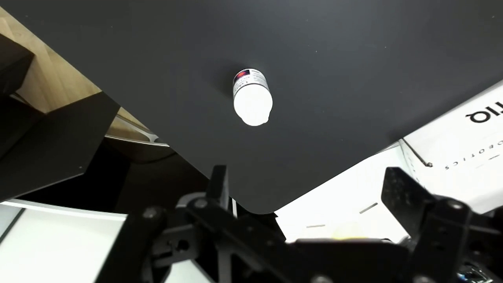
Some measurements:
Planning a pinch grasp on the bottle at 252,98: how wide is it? 55 millimetres.
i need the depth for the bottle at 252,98 400 millimetres.
